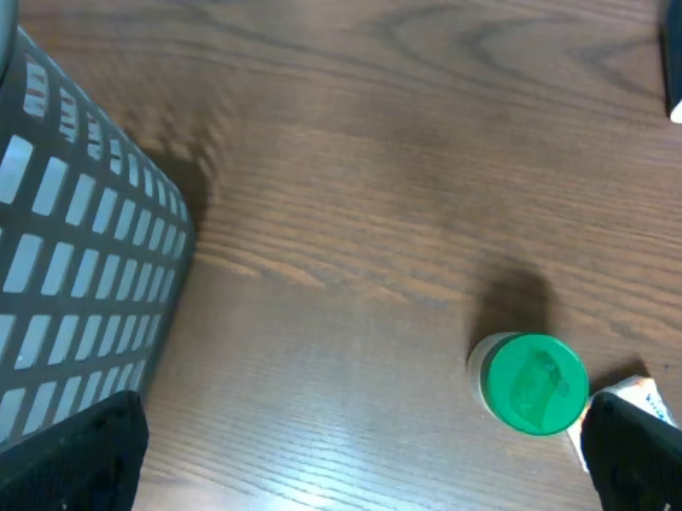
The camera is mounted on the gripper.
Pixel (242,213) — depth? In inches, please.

16.6 in

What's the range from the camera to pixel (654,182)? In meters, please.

0.388 m

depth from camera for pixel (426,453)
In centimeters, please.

37.4 cm

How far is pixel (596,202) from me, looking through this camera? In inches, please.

15.4 in

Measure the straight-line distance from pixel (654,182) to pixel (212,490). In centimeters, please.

46.0 cm

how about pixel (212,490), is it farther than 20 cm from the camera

Yes

